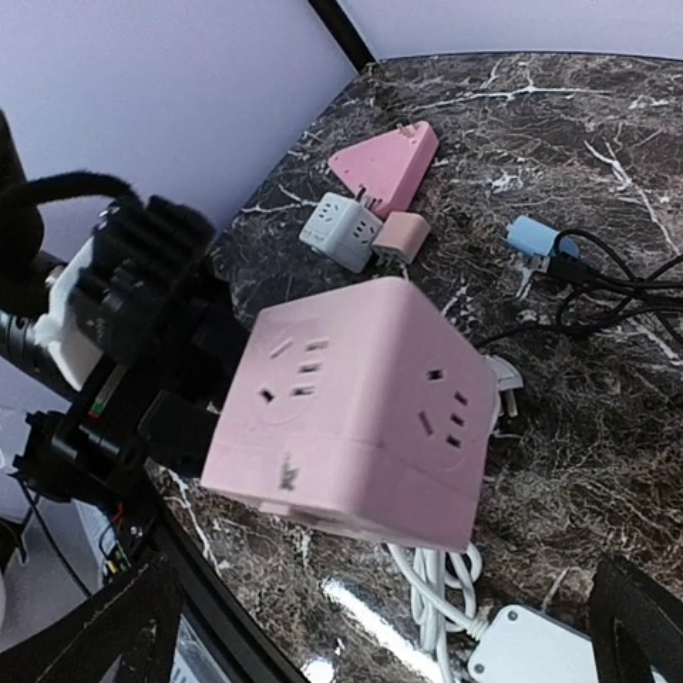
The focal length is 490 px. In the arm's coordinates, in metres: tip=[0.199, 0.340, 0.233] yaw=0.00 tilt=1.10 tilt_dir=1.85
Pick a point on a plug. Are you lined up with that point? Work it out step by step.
Plug: at (339, 231)
Going straight down, the gripper lands at: (556, 603)
Offset right in the picture ≈ -0.137 m
Offset up in the picture ≈ 0.324 m
Picture right, in the arm's axes = (cos(yaw), sin(yaw)) = (cos(0.00), sin(0.00)) = (1.000, 0.000)
Picture up, in the arm's axes = (-sin(yaw), cos(yaw)) = (0.000, 1.000)
Move = offset right × picture right + offset up × picture up = -0.137 × (1.000, 0.000) + 0.324 × (0.000, 1.000) = (-0.137, 0.324) m
Target = tip + move = (0.199, 0.340) + (-0.137, 0.324) = (0.062, 0.664) m
Distance to move = √((-0.137)² + 0.324²) = 0.352 m
Lined up (within 0.02 m)? 0.352 ≥ 0.02, so no
